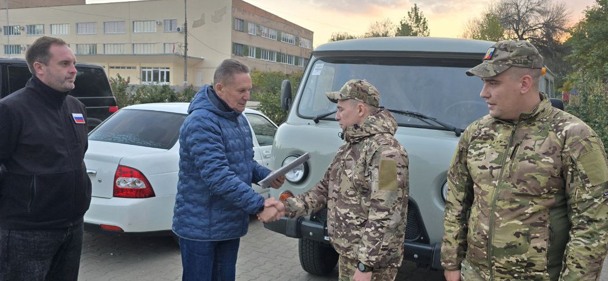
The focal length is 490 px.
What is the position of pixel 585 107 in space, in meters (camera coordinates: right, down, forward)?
(6.82, -0.81, 11.50)

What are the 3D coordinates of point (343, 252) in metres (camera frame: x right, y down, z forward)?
(0.22, 0.62, 2.71)

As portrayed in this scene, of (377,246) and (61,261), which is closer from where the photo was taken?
(377,246)

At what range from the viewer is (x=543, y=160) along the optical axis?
76.5 inches

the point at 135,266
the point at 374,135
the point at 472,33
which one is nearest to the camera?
the point at 374,135

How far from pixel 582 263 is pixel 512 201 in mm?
347

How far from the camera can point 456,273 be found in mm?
2282

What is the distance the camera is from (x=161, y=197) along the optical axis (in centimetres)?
486

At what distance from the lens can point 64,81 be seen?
2.85 metres

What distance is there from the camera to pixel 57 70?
9.26ft

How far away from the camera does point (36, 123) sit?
2.73 metres

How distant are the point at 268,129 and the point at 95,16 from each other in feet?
228

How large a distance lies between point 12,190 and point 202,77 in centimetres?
6465

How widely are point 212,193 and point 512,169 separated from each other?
5.48 feet

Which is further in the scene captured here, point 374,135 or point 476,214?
point 374,135

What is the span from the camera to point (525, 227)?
1.99 metres

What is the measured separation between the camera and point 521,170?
6.51 feet

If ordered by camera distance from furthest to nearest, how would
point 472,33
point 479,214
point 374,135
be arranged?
1. point 472,33
2. point 374,135
3. point 479,214

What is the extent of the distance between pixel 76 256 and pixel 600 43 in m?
46.0

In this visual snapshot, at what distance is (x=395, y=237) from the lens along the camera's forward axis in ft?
8.41

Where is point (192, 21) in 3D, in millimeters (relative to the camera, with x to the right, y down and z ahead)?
(-14629, -15667, 65219)

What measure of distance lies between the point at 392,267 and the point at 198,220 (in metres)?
1.17

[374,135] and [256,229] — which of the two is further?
[256,229]
